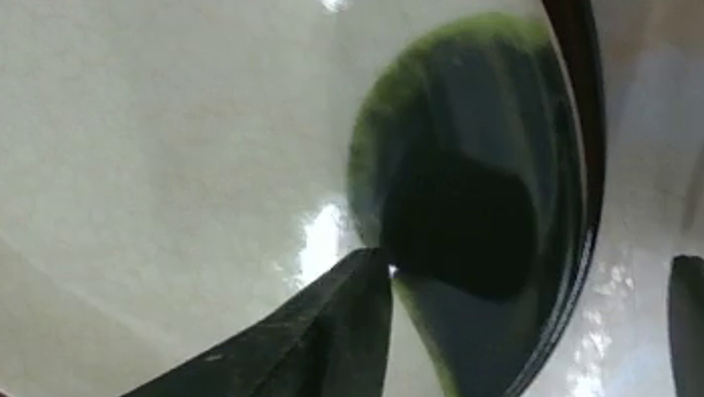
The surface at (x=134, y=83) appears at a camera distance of 16.9 centimeters.
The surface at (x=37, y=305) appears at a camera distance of 21.0 centimeters.
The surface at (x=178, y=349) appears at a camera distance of 20.5 centimeters.
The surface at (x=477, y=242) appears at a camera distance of 14.6 centimeters.
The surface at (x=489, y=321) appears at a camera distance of 15.0 centimeters.
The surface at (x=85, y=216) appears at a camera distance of 19.3 centimeters.
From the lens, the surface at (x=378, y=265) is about 14.4 centimeters away.
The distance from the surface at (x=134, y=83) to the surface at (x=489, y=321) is 7.8 centimeters.
